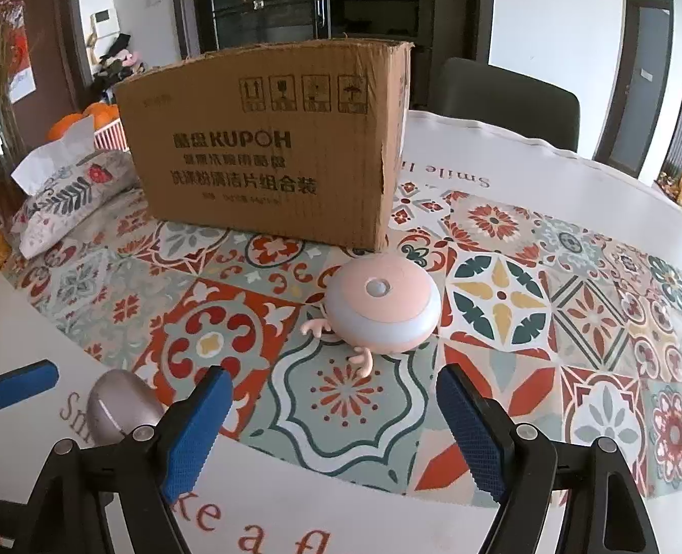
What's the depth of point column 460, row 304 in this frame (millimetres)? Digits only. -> 209
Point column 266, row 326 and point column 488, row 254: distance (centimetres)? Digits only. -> 18.7
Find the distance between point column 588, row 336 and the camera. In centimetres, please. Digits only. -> 18.2
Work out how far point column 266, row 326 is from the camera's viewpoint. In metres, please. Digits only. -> 0.197
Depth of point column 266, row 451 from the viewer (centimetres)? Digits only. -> 14.2
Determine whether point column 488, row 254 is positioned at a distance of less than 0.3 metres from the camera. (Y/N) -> Y
